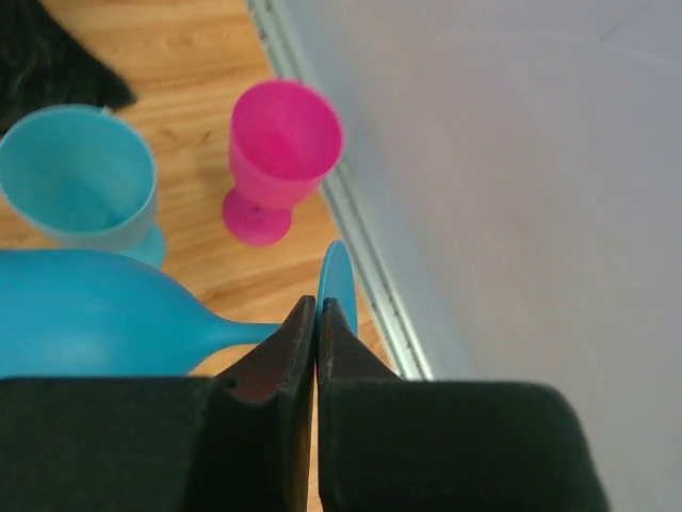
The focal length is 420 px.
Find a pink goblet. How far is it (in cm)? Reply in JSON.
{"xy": [285, 128], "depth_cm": 35.0}
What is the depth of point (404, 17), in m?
0.369
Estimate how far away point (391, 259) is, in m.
0.492
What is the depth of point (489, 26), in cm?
29.6
